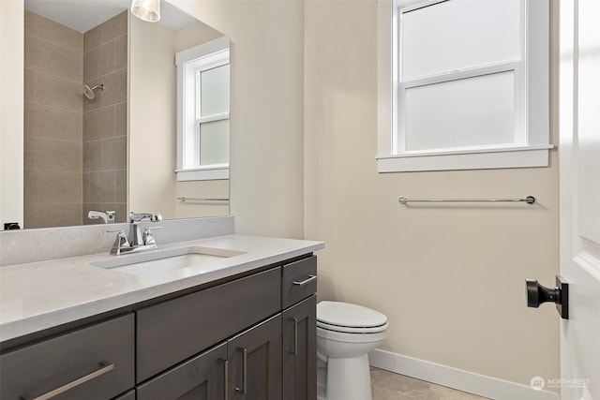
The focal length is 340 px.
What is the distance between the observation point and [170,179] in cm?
159

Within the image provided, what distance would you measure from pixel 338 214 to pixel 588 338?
1.86 metres

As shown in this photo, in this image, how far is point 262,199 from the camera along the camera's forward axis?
2164mm

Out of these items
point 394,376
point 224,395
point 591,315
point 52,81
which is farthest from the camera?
point 394,376

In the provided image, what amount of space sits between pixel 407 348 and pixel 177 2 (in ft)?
7.48

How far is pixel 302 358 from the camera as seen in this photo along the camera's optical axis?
4.64ft

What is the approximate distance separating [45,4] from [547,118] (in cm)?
217

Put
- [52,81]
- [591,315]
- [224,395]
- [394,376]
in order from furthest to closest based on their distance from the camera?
[394,376]
[52,81]
[224,395]
[591,315]

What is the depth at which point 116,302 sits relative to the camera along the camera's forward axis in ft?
2.37

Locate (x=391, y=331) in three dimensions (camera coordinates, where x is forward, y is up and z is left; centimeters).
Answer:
(212, -82, -57)

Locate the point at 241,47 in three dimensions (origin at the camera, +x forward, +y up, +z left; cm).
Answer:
(202, 91, 35)

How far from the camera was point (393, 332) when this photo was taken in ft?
6.93

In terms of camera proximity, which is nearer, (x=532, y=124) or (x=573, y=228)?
(x=573, y=228)

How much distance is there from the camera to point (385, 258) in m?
2.12

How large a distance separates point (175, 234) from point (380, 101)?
1.44m

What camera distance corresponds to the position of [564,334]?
1.93 ft

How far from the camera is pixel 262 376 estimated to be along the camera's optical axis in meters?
1.18

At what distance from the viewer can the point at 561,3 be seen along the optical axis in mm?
602

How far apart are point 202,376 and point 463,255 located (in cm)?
154

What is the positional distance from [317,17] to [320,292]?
193 centimetres

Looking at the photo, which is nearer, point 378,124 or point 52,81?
point 52,81

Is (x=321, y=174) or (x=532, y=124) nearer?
(x=532, y=124)

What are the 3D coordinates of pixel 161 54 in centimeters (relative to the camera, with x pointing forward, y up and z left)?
(157, 67, 64)
